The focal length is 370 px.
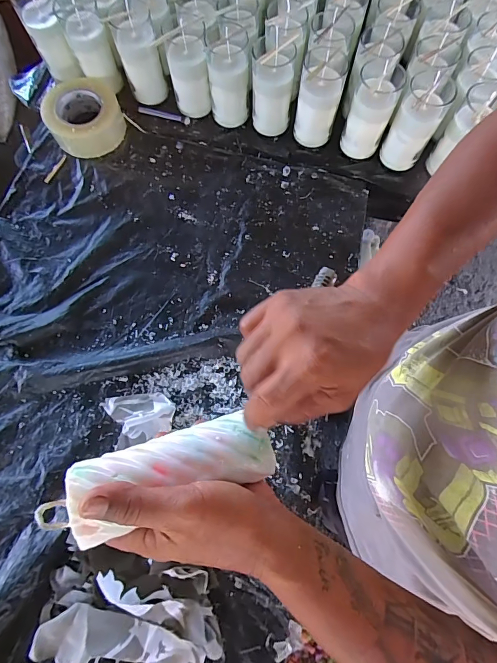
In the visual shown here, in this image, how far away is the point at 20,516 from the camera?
500 mm

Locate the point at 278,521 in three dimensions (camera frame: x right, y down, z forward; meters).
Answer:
(0.020, 0.126, 0.245)

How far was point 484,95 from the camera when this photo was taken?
1.742 ft

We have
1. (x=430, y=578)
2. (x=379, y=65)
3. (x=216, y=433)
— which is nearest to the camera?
(x=216, y=433)

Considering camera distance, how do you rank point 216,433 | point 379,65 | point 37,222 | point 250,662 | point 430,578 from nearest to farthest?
point 216,433, point 430,578, point 250,662, point 379,65, point 37,222

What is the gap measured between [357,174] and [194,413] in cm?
48.4

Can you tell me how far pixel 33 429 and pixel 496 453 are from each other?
562mm

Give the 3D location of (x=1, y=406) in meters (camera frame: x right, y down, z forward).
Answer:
(-0.363, 0.109, 0.543)

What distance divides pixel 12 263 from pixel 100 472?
0.495 meters

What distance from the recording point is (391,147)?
58.8cm

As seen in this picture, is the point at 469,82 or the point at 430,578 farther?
the point at 469,82

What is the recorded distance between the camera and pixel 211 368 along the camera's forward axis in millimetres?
555

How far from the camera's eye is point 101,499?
0.216 meters

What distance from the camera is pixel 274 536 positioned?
0.236 meters

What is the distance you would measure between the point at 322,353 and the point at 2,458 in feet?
1.717

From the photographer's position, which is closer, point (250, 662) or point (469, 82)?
point (250, 662)

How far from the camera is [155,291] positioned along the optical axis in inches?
23.17

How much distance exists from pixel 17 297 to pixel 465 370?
0.617 metres

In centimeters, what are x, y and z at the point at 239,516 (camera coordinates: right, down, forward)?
(-0.6, 11.6, 23.2)

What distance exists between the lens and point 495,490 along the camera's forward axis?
238 mm

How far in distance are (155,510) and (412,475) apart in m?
0.198

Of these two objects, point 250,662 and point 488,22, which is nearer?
point 250,662

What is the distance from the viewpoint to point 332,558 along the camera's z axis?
24.4 cm
